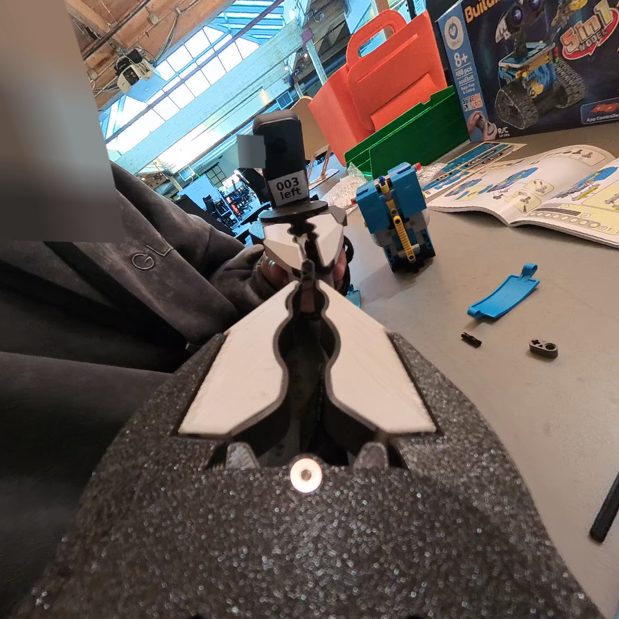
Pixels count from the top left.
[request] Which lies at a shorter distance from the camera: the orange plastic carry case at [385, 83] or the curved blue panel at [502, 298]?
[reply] The curved blue panel is nearer the lens.
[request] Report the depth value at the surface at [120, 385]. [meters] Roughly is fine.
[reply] Close to 0.20 m.
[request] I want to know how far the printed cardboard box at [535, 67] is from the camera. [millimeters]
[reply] It's about 378 mm away.
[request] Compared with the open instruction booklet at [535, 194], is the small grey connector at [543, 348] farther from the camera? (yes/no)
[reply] no
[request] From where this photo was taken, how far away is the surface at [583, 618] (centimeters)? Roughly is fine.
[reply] Maybe 4 cm.
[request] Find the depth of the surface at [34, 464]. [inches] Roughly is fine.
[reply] It's roughly 6 in from the lens.
